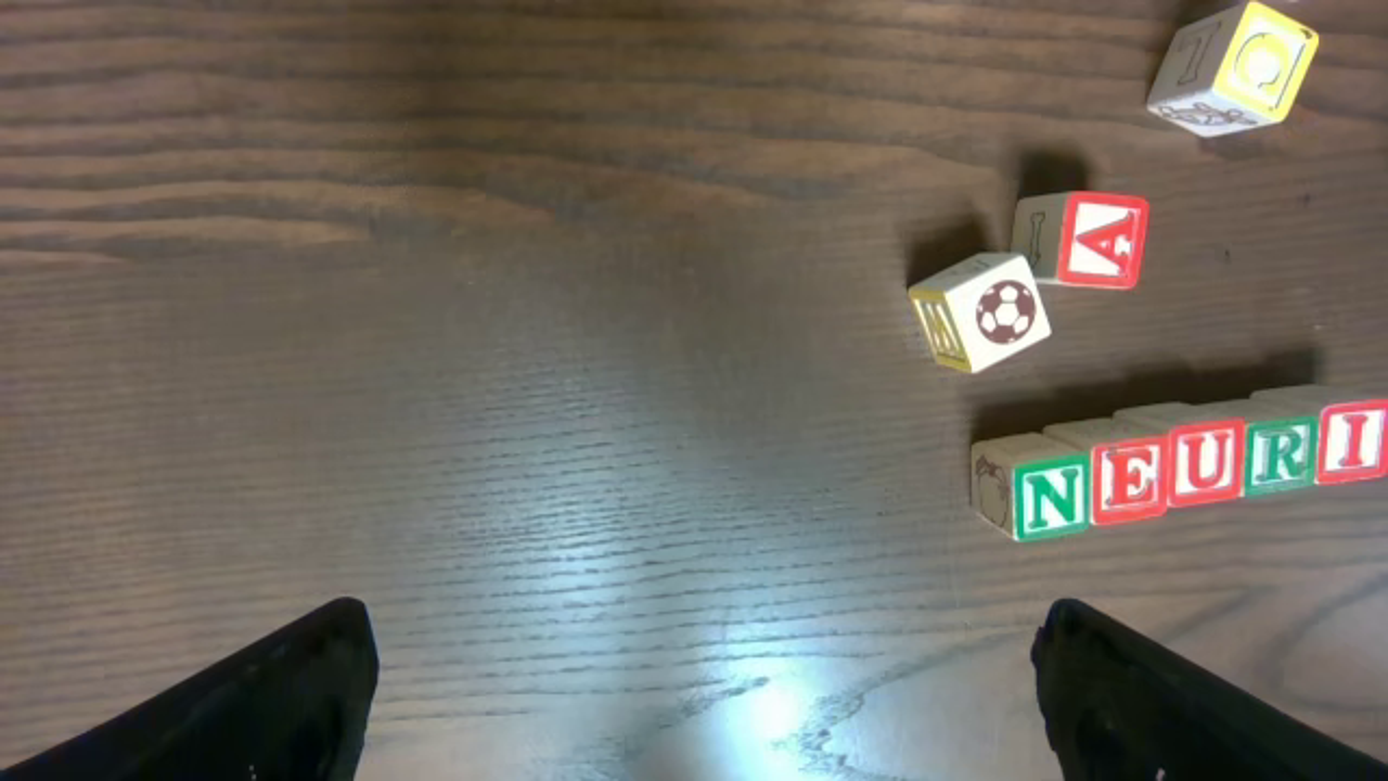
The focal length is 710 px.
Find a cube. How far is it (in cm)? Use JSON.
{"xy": [1237, 63], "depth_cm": 22.7}
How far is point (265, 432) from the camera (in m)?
0.239
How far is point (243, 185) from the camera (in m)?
0.225
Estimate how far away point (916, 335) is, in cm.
26.1
